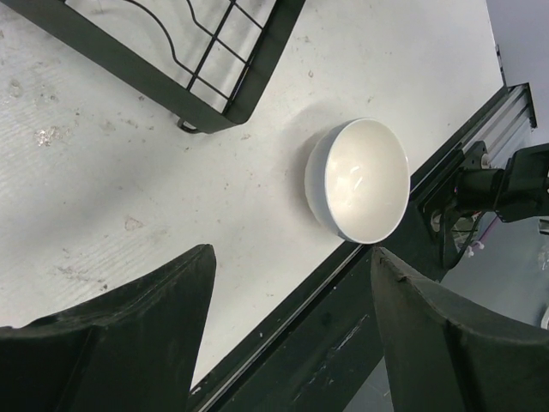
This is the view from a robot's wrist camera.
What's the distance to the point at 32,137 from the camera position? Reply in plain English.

In camera coordinates, the point at 32,137 has a depth of 254 millimeters.

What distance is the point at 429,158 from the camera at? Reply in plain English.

The point at 429,158 is at a depth of 503 millimeters.

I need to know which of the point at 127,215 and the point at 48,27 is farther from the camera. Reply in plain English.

Of the pair the point at 127,215 and the point at 48,27, the one farther out is the point at 127,215.

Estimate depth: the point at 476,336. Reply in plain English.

Measured from the camera, the point at 476,336 is 57 millimeters away.

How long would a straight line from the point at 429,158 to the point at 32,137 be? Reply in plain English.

distance from the point at 429,158 to the point at 32,137 is roughly 450 millimeters

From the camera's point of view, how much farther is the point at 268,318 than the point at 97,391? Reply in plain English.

Along the optical axis, the point at 268,318 is offset behind the point at 97,391 by 296 millimeters.

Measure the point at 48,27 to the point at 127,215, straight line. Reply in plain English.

A string stretched from the point at 48,27 to the point at 127,215 would measure 128 millimeters.

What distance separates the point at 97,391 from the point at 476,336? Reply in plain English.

The distance of the point at 97,391 from the point at 476,336 is about 67 millimeters.

